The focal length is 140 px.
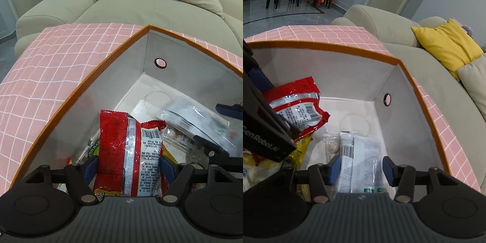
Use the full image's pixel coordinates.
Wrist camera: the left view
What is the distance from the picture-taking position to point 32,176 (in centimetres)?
7.6

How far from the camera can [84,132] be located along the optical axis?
0.18 meters

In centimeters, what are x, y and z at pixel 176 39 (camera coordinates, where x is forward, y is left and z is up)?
(16.4, -7.7, 11.9)

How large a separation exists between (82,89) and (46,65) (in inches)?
9.92

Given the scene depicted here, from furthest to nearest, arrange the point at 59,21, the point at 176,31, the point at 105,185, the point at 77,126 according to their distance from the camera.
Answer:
the point at 59,21, the point at 176,31, the point at 77,126, the point at 105,185

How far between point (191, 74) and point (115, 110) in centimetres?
14.2

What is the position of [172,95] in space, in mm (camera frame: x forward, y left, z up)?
(245, -95, 49)

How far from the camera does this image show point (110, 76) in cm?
16.1

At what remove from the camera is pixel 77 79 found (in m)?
0.27

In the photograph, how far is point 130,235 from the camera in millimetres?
38

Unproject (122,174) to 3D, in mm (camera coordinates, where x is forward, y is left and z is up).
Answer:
(129, 0, -52)

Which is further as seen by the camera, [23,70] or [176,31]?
[176,31]

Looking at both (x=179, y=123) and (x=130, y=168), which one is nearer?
(x=130, y=168)

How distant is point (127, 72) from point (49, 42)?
32.1 centimetres

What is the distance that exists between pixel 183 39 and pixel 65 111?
17.8 cm

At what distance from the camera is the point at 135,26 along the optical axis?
1.157 ft

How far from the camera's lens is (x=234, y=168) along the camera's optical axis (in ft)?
0.29

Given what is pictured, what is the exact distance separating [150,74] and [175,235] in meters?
0.26

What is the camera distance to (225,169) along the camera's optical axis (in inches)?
3.91

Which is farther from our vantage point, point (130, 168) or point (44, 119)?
point (44, 119)

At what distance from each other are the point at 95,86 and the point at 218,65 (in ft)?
0.56

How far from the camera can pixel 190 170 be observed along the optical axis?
8.5 cm

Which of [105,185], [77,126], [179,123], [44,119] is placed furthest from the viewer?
[44,119]
